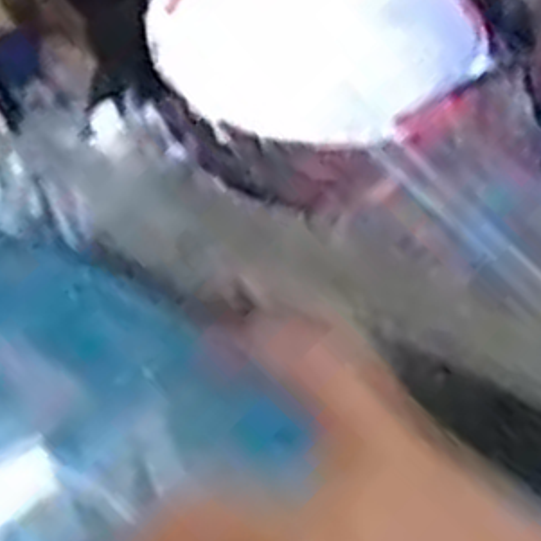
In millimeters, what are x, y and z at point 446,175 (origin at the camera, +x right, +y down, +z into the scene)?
(88, -48, 681)

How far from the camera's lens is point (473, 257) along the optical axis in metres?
0.666

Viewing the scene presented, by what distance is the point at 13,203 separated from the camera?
2.246ft

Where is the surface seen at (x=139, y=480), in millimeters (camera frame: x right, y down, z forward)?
(-48, 78, 514)

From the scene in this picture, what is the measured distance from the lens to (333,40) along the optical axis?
30.56 inches

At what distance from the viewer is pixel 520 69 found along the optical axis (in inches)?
32.05

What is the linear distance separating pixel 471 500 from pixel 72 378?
1.038ft

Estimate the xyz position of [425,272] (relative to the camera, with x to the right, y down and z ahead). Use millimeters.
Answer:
(77, 1, 678)

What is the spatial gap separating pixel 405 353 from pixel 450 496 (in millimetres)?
199

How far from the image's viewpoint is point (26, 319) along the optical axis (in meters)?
0.627

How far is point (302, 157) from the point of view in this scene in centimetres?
68.0

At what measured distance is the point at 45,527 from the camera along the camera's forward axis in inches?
19.91

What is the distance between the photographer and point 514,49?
81.6cm

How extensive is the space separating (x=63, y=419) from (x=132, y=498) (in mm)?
61

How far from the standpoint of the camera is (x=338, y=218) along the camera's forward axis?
69.0cm

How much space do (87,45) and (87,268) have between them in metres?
0.380

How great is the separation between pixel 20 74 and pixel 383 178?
394 millimetres
